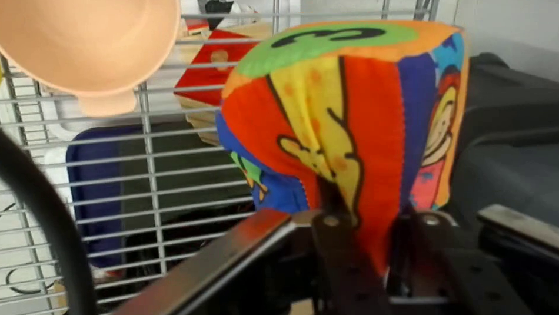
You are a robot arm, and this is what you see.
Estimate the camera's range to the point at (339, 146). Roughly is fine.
14 centimetres or so.
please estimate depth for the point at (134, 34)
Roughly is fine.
Approximately 31 centimetres.
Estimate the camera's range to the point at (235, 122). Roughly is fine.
16 centimetres from the camera.
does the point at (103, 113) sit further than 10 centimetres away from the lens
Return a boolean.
true
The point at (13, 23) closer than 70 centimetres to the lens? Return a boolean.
true
